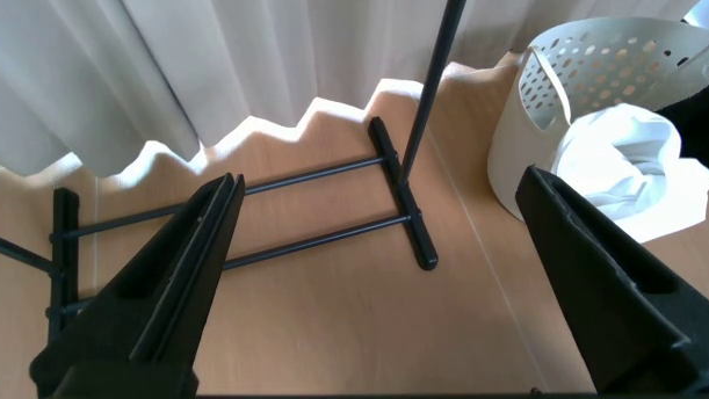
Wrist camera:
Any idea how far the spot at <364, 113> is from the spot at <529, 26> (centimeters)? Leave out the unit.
47.3

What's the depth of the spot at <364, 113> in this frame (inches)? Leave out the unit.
40.5

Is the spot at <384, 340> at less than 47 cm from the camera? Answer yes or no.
no

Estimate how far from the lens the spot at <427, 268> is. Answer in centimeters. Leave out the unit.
82.4

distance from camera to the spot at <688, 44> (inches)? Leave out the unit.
29.3

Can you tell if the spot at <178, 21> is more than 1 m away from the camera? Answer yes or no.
no

